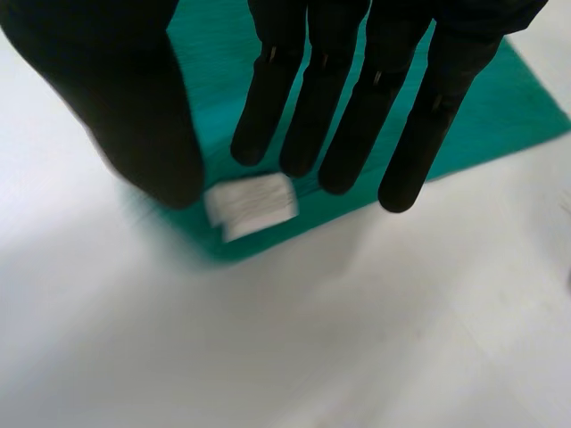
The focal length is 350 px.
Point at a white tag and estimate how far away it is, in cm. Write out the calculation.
Pixel: (252, 202)
Edges: (208, 218), (293, 187)
Span in pixels = √((293 - 208)² + (218 - 187)²) = 90 px
Real span ≈ 5.2 cm
Distance from the camera = focal length · real span / span in pixels = 350 · 5.2 / 90 = 20.2 cm
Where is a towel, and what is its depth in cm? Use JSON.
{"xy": [500, 107], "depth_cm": 29.9}
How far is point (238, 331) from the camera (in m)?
0.171
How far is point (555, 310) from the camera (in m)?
0.236
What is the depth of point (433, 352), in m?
0.197
